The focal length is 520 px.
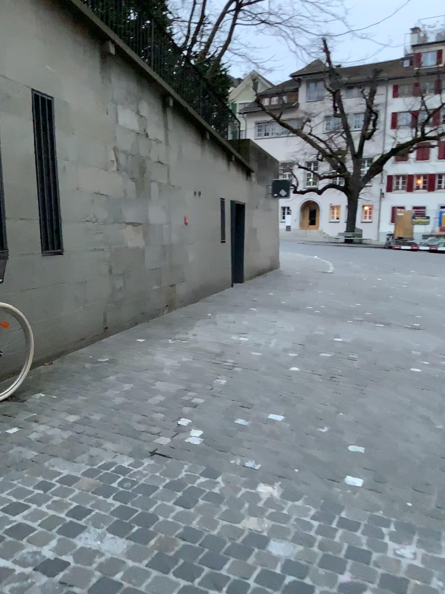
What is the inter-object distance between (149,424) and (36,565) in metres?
1.42

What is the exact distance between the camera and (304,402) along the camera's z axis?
3959 millimetres

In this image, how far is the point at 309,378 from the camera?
460 cm

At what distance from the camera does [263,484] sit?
269cm

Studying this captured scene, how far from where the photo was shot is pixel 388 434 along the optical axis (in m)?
3.43

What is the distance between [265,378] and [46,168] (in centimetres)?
273

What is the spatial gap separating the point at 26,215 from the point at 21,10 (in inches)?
69.2

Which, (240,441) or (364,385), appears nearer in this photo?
(240,441)

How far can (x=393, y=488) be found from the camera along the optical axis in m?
2.73

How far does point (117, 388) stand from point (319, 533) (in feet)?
7.11

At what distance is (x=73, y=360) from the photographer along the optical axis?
15.3 ft

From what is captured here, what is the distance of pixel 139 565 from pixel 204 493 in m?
0.61

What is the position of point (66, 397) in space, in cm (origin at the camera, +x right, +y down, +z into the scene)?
(-113, 73, 377)

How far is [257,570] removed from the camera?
6.62ft

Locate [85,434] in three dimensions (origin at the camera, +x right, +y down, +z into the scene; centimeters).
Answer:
(-83, 83, 315)

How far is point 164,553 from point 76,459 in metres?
0.94

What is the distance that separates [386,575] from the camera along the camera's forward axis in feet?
6.64

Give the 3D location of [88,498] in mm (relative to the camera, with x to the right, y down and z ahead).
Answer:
(-626, 939, 2439)

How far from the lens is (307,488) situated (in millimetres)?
2674
